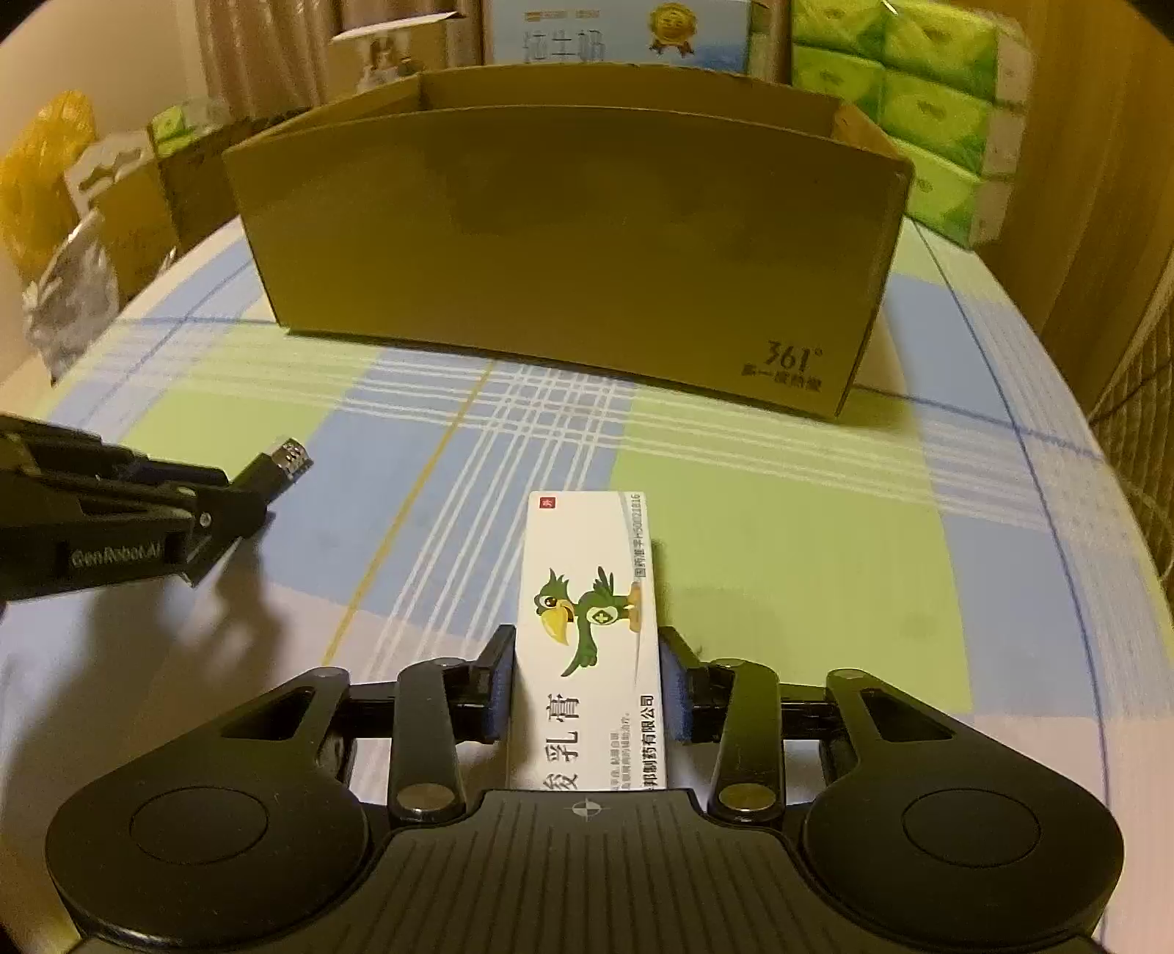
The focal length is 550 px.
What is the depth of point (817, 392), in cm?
23.3
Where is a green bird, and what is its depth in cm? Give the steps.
Pixel: (596, 607)
Edge pixels: (544, 628), (639, 590)
Apparent size = sqrt((639 - 544)^2 + (628 - 590)^2) = 102 px
Actual size ≈ 2.6 cm
Distance = focal length * actual size / apparent size = 550 * 2.6 / 102 = 14.0 cm
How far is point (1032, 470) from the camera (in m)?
0.224
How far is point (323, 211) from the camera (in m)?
0.226
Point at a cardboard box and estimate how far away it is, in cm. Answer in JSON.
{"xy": [687, 227], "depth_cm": 19.1}
